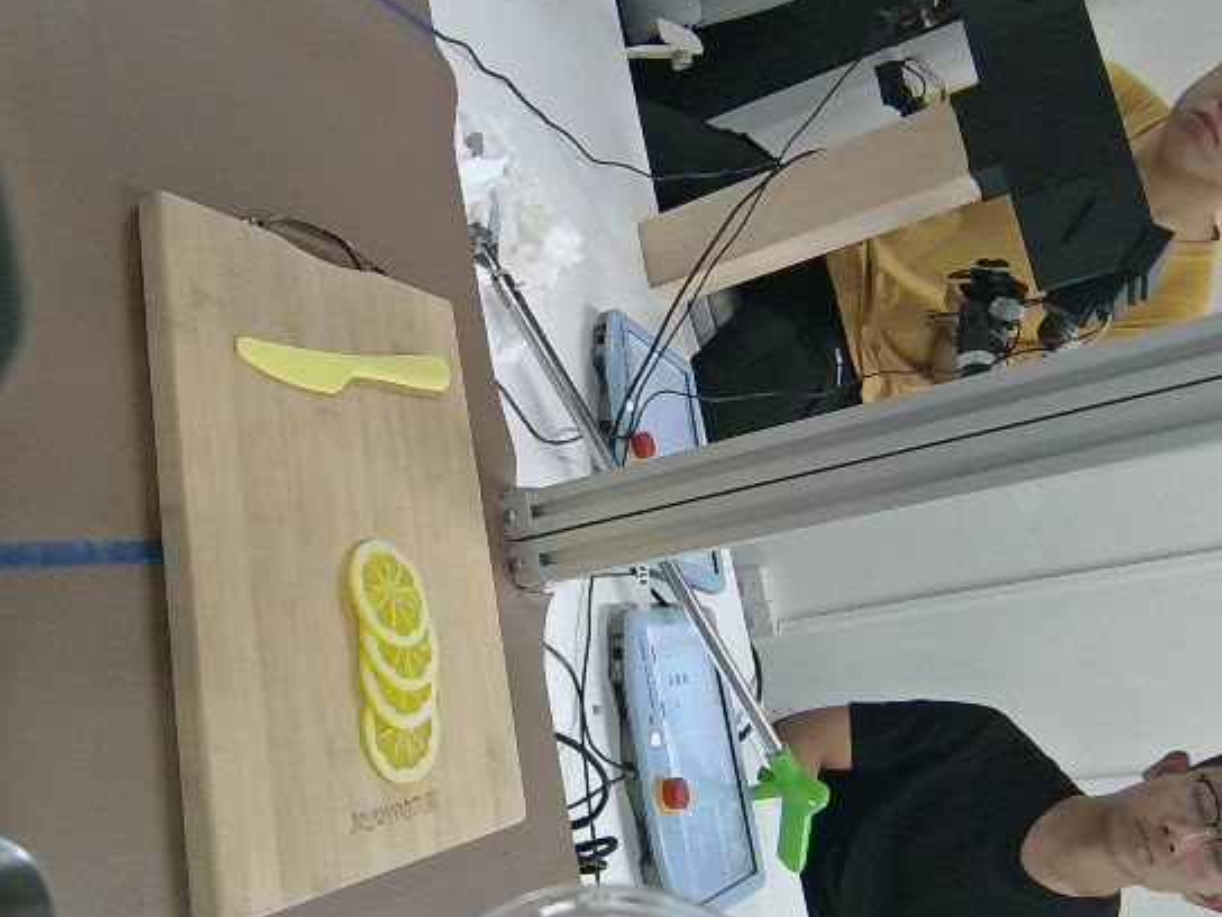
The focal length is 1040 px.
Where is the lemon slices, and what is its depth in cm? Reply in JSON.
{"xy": [391, 659], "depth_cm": 53.2}
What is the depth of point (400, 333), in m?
0.630
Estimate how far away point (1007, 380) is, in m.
0.543
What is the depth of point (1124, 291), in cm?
108.9
